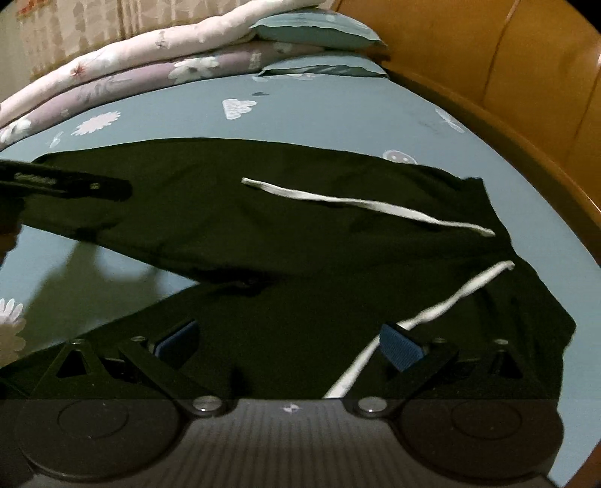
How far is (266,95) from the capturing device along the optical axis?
58.0 cm

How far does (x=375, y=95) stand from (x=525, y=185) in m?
0.45

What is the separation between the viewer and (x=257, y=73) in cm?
78.0

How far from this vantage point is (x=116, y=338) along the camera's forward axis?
192 mm

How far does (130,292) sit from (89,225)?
0.459 ft

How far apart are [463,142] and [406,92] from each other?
331 millimetres

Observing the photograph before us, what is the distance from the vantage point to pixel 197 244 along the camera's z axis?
260mm

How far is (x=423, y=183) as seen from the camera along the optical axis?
328 millimetres

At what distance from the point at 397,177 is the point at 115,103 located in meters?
0.87

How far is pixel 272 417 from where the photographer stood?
5.3 centimetres

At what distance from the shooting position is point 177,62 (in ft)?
2.26

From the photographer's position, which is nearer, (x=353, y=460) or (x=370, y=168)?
(x=353, y=460)

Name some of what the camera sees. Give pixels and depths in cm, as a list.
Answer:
- blue bedsheet (319,113): 50.8 cm
- teal pillow (315,29): 66.0 cm

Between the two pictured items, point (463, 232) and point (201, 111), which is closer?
point (463, 232)

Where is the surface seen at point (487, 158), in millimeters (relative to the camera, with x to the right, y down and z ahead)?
(393, -203, 435)

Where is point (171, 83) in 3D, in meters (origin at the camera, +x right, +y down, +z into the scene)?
(-0.394, -0.575, 0.720)

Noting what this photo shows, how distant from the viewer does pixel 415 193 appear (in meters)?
0.32

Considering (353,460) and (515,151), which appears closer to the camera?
(353,460)
